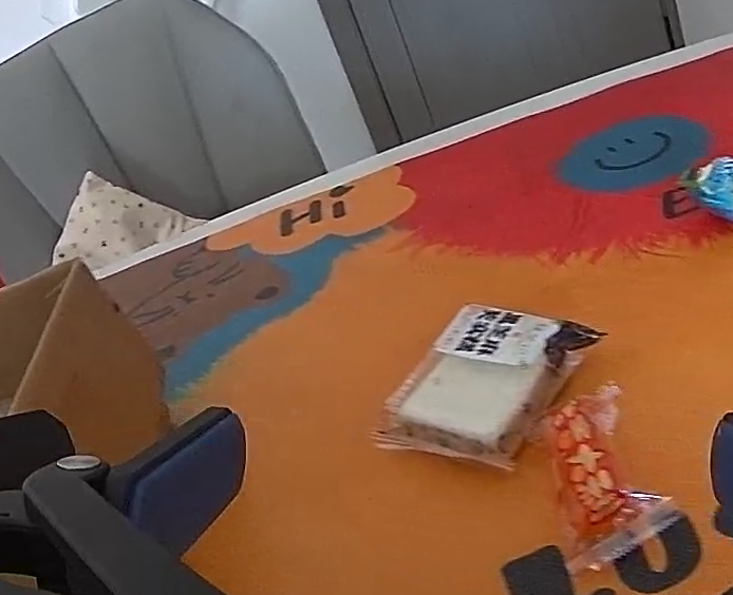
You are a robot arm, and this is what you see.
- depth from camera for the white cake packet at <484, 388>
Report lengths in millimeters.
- Approximately 297 mm.
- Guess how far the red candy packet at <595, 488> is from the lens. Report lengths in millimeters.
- The depth is 239 mm.
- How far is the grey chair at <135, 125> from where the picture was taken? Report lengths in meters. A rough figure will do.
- Roughly 0.99 m.
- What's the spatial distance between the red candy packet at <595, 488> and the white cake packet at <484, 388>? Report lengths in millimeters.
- ~70 mm
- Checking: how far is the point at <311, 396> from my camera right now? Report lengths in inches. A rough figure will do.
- About 15 in.
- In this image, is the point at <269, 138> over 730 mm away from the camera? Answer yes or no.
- Yes
